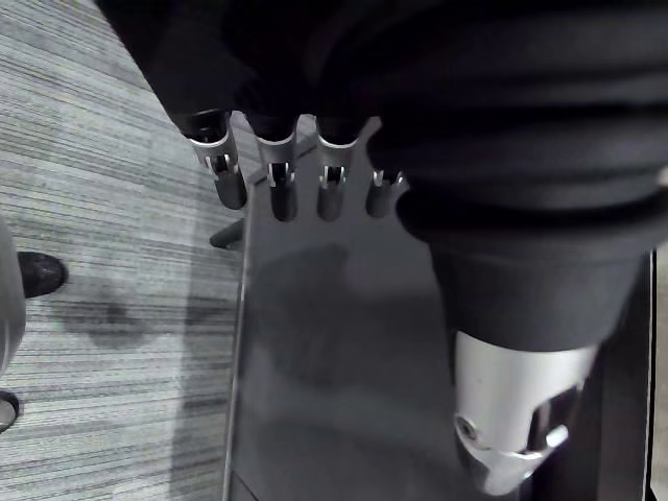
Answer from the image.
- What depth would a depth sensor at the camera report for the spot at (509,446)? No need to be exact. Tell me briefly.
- About 0.08 metres.
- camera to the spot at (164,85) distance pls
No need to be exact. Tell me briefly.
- I'd say 0.07 metres.
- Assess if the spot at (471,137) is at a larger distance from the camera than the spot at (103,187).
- no
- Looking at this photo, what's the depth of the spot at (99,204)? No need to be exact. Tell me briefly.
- About 0.54 metres from the camera.
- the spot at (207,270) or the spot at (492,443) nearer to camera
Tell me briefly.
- Pretty sure it's the spot at (492,443).
